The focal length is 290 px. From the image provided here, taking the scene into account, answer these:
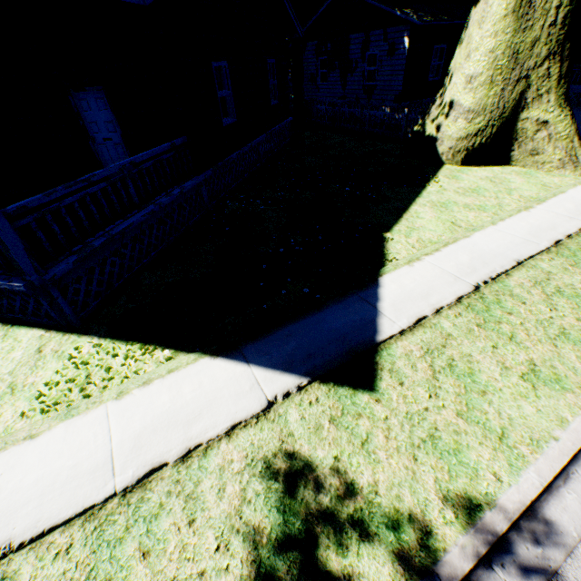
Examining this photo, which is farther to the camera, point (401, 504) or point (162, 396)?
point (162, 396)

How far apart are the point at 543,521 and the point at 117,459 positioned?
4.18 meters

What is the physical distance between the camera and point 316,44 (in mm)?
20781

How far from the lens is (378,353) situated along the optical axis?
4023 millimetres

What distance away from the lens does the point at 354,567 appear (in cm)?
235

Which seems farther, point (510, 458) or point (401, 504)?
point (510, 458)

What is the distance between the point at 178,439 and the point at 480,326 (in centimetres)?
435

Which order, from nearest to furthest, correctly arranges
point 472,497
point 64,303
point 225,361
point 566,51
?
point 472,497
point 225,361
point 64,303
point 566,51

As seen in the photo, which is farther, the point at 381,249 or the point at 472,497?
the point at 381,249

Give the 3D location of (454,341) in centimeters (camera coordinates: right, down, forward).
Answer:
(231, 72, 409)

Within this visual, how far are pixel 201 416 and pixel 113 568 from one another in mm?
1402

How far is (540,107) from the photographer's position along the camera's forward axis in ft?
29.1

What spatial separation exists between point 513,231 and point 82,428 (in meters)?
8.44

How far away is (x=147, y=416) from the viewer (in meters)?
3.54

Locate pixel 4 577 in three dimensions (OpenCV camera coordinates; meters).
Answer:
(-2.43, 2.43, 2.46)

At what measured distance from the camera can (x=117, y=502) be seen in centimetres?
284

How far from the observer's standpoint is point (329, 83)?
21.0 m

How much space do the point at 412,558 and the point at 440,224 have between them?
6.60 metres

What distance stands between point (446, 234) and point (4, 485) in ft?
26.9

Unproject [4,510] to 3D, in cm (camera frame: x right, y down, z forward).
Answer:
(-281, 217, 286)

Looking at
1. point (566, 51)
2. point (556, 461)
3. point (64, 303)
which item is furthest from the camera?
point (566, 51)

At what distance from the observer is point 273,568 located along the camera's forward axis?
2383 mm

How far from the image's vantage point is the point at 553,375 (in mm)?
3568
